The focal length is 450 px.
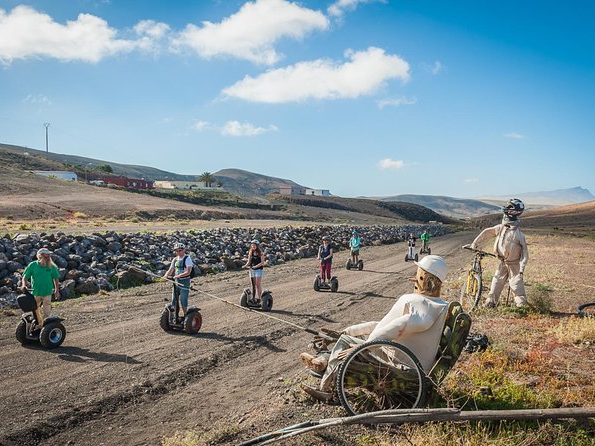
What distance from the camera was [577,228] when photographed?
77.2m

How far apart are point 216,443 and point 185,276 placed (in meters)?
6.07

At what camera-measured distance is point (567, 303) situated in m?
13.3

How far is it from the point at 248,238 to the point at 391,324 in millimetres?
27100

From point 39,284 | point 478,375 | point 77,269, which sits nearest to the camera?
point 478,375

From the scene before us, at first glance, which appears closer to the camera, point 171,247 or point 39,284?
point 39,284

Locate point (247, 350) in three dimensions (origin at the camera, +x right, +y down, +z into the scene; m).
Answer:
(-1.10, 2.80, 9.89)

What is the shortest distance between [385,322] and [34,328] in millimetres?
8220

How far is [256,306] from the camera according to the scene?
14080mm

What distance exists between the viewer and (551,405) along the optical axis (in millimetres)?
5763

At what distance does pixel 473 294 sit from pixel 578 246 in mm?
30824

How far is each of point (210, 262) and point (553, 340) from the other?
17544 millimetres

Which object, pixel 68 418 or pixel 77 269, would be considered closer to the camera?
pixel 68 418

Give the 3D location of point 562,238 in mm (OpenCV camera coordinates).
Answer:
(28196, 1660, 48382)

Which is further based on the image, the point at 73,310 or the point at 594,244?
the point at 594,244

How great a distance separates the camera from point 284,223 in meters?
57.4

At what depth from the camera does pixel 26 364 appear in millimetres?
8691

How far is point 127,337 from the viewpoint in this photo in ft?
35.1

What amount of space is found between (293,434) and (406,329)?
5.46ft

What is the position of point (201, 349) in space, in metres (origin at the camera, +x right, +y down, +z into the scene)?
(-2.10, 2.77, 9.85)

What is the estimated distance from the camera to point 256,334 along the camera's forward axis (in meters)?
11.1

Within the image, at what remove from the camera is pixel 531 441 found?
4.84 metres

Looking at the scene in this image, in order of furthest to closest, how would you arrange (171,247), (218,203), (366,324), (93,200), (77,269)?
(218,203)
(93,200)
(171,247)
(77,269)
(366,324)
